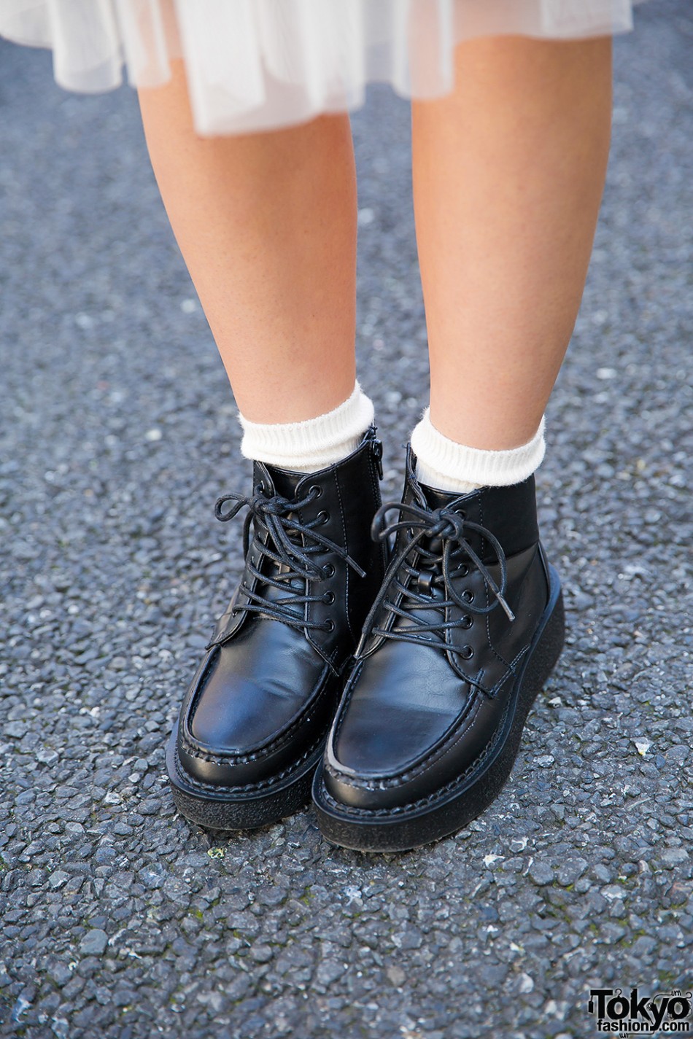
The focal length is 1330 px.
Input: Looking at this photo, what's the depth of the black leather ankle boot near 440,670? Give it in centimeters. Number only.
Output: 87.8
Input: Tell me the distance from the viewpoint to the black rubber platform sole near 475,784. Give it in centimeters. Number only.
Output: 87.0
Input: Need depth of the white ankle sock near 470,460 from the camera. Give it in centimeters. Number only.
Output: 85.9
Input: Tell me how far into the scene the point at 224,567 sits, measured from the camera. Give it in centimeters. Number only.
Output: 115.1
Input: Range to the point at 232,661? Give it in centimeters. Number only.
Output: 91.2
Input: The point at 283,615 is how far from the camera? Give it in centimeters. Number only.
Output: 91.2
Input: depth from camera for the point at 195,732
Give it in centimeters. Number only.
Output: 88.0
